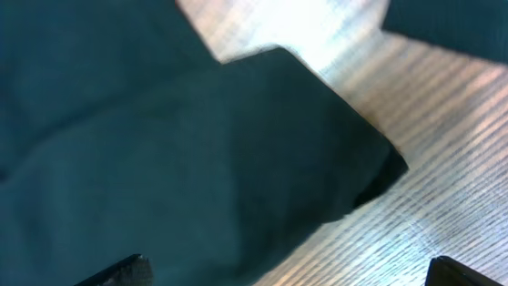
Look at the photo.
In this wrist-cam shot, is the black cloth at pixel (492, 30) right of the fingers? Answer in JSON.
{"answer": true}

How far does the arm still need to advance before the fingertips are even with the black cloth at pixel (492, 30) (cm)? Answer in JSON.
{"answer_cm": 7.3}

